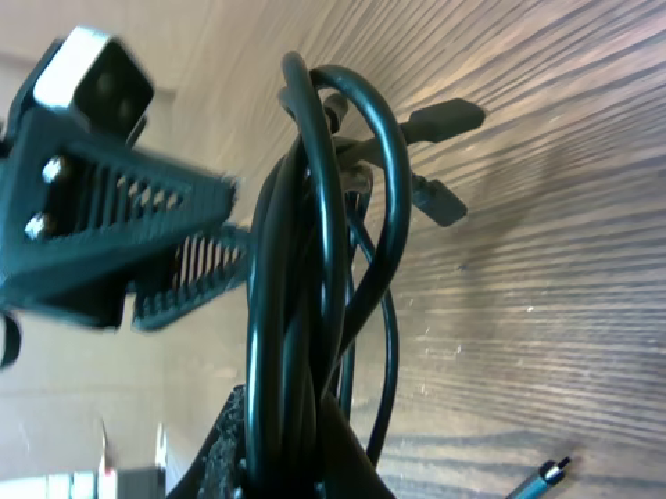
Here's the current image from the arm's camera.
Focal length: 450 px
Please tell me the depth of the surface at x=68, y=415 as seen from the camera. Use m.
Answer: Approx. 0.770m
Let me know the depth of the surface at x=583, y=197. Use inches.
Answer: Approx. 6.5in
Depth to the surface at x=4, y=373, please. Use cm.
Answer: Approx. 72.6cm
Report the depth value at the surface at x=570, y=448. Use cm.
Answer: Approx. 16.5cm
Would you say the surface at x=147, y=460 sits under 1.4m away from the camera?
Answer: Yes
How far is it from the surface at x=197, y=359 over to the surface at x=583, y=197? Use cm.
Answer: Approx. 59.4cm
